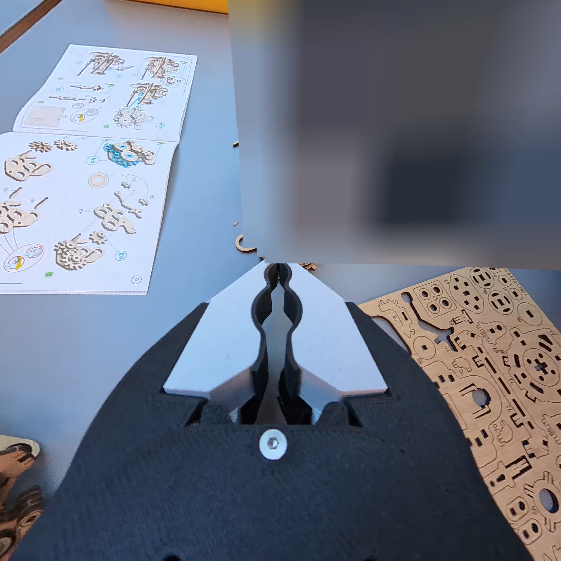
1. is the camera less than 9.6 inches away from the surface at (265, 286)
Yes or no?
yes
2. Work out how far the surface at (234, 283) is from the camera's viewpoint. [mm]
That's 108 millimetres.
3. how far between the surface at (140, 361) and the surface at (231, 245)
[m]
0.120 metres
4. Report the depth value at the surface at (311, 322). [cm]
The depth is 8.7 centimetres.
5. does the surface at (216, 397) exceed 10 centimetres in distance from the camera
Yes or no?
no
